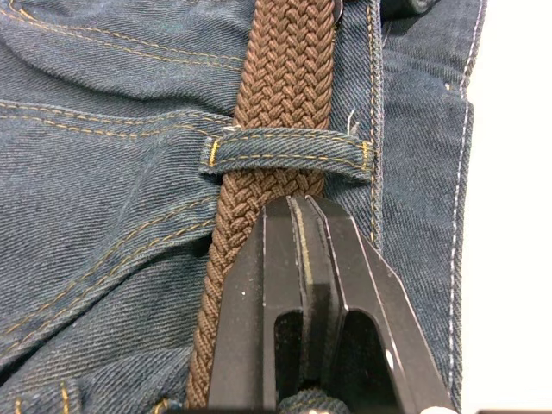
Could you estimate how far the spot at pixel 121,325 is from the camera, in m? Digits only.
0.083
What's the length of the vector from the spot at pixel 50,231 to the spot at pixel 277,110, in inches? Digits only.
2.9
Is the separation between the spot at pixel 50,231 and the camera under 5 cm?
no
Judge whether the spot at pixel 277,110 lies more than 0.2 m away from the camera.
no
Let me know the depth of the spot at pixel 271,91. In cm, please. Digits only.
10.0
